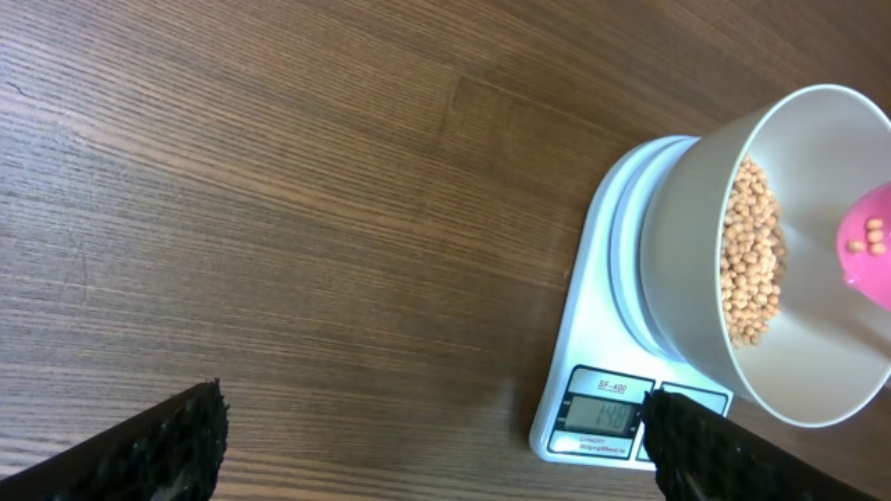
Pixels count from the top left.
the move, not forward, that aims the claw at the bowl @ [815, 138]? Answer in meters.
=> 0.210 m to the right, 0.018 m up.
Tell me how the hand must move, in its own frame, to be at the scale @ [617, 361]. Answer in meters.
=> 0.102 m to the right, 0.105 m down, 0.142 m forward.
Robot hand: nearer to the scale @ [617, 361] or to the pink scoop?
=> The scale.
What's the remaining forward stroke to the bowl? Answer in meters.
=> 0.187 m.
